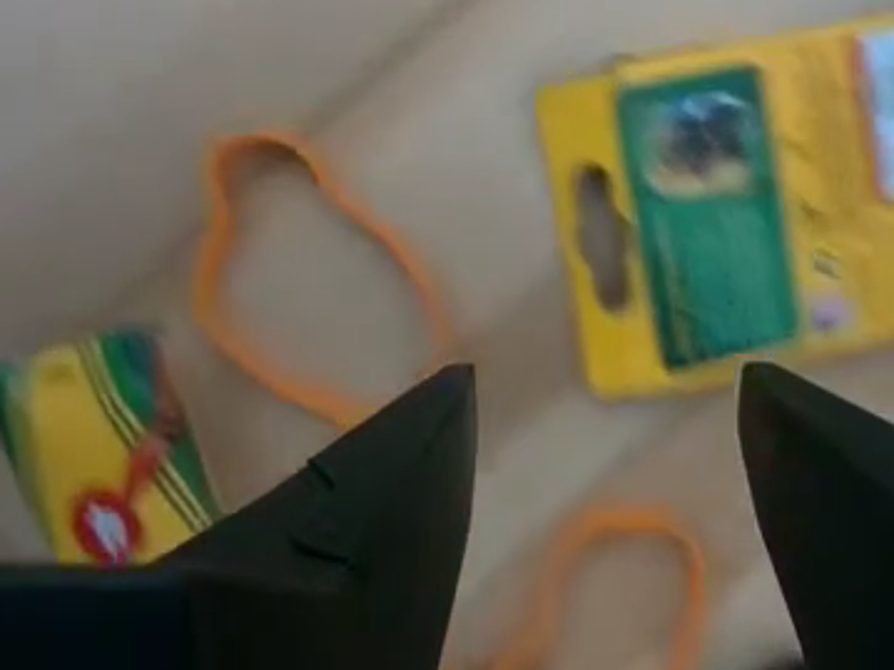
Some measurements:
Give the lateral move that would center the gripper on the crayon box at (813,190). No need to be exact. 5 centimeters to the right.
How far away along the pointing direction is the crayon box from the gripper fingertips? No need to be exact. 7 centimeters.
